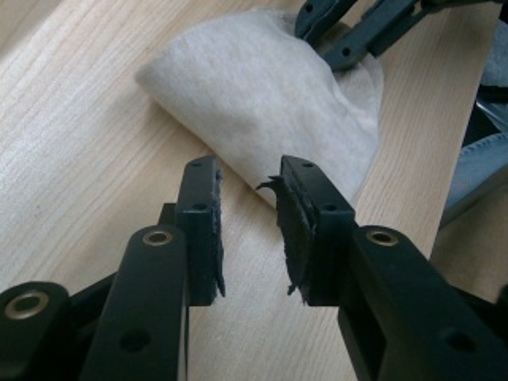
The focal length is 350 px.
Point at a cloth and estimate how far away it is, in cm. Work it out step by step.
Location: (243, 83)
Edges: (165, 48), (375, 153)
Size in the image = √((375 - 165)² + (153 - 48)²) = 235 px
Physical size ≈ 8.7 cm
Depth = focal length × physical size / size in the image = 350 × 8.7 / 235 = 13.0 cm
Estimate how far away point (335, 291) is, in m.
0.082
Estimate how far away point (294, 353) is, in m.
0.133
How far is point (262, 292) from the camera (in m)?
0.136
